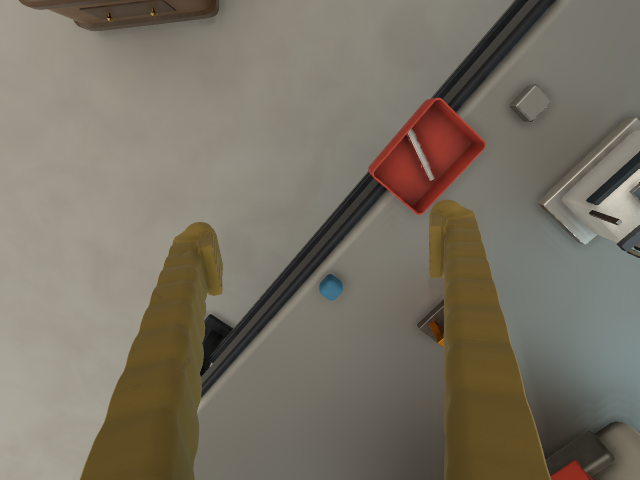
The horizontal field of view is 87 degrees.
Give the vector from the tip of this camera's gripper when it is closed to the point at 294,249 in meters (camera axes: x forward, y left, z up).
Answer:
(1.359, 0.122, -0.046)

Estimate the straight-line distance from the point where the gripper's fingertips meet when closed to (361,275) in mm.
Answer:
479

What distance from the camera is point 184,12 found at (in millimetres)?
1180

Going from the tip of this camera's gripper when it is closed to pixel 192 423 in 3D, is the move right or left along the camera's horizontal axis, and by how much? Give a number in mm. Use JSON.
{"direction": "left", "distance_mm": 39}

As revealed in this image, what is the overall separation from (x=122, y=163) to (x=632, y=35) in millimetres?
1630

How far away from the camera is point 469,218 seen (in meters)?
0.200

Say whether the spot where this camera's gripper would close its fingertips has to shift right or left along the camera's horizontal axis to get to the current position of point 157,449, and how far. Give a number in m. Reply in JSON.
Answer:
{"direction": "left", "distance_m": 0.038}

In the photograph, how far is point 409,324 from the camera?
0.741 meters

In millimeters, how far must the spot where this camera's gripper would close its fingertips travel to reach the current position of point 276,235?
1350

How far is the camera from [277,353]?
2.511ft

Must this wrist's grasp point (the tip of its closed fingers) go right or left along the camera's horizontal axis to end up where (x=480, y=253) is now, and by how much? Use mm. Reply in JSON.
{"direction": "right", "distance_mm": 70}

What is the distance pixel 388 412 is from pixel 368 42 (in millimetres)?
1273

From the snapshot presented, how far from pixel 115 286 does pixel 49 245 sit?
0.340m

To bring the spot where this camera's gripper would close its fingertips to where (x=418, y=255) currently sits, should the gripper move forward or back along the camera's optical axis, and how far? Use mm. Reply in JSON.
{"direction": "forward", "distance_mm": 451}

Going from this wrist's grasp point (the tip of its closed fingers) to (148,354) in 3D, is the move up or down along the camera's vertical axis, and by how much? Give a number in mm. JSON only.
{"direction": "down", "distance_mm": 37}

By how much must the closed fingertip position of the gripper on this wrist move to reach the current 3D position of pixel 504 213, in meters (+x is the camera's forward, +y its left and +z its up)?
(0.422, -0.356, 0.050)

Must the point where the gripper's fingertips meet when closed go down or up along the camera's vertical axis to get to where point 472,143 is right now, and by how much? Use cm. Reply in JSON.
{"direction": "up", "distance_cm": 17.1}

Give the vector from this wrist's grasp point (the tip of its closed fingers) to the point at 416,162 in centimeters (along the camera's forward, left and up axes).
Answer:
(38.4, -17.4, 14.1)

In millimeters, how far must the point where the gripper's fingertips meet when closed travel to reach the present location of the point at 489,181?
521

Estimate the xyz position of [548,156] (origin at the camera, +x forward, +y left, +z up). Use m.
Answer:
(0.619, -0.418, 0.153)
